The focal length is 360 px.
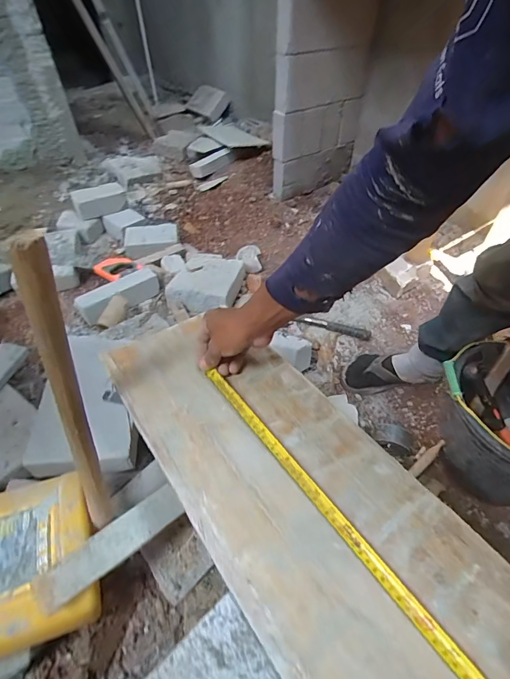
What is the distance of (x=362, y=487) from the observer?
1.435ft

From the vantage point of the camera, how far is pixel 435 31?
1234 mm

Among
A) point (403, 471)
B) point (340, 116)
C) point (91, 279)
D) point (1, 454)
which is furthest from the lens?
point (340, 116)

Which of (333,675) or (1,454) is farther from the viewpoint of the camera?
(1,454)

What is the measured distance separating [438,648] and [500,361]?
1.838 feet

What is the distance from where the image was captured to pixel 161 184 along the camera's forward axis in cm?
178.4

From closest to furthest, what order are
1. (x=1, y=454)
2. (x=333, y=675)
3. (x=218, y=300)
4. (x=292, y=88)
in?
(x=333, y=675) → (x=1, y=454) → (x=218, y=300) → (x=292, y=88)

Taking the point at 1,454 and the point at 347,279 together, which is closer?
the point at 347,279

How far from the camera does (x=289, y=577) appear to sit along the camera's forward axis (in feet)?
1.22

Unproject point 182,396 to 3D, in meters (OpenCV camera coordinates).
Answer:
(-0.107, 0.084, 0.535)

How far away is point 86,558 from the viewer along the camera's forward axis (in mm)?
543

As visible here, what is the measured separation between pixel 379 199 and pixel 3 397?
0.93 meters

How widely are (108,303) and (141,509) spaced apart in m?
0.68

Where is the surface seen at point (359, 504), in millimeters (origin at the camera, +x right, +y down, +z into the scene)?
(122, 192, 423)

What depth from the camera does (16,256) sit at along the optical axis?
359 mm

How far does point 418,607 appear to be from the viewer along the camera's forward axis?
0.35 metres

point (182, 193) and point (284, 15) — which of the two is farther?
point (182, 193)

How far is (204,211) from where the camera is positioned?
1658mm

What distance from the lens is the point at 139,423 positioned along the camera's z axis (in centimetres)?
50.6

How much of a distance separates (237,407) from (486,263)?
1.538ft

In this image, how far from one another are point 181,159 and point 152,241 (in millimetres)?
974

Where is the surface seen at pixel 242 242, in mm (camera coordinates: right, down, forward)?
(-51, -398, 1495)

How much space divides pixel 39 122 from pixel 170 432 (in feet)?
6.30
